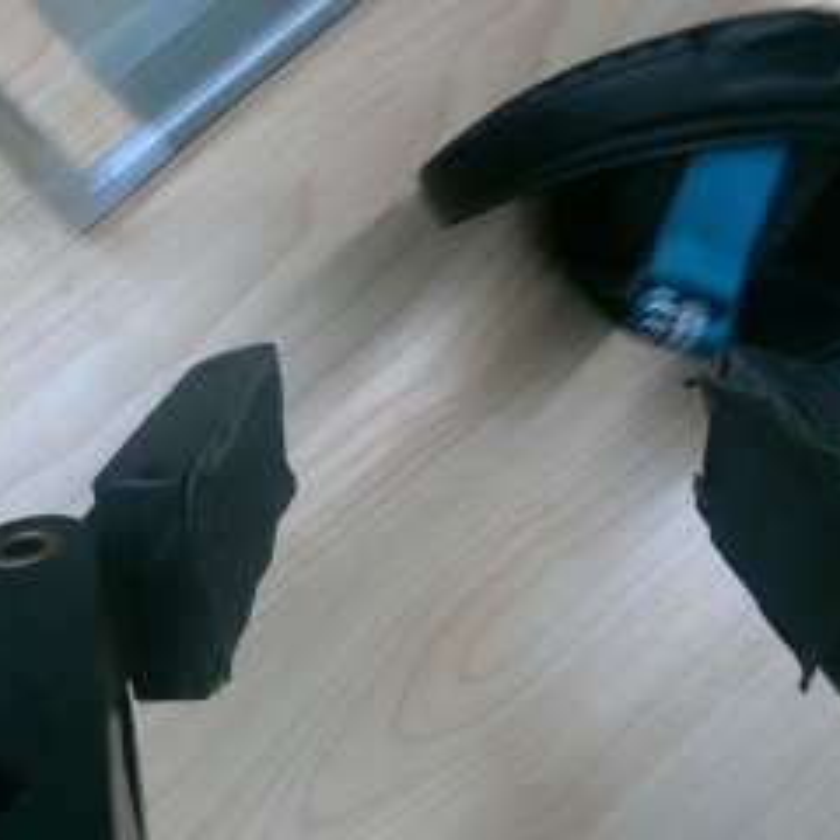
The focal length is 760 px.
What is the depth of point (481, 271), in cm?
20.7
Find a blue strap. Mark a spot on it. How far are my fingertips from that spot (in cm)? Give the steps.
Where the fingertips would meet: at (478, 387), depth ≈ 10.8 cm
Blue strap: at (729, 180), depth ≈ 13.8 cm
Ahead = object depth - fingertip depth = 13.8 - 10.8 = 3.0 cm
Right of the fingertips ≈ 4.7 cm
Down from the fingertips ≈ -3.9 cm
Distance = sqrt(ahead^2 + right^2 + down^2) = sqrt(3.0^2 + 4.7^2 + (-3.9)^2) = 6.8 cm
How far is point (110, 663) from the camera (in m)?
0.06
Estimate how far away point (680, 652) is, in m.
0.19
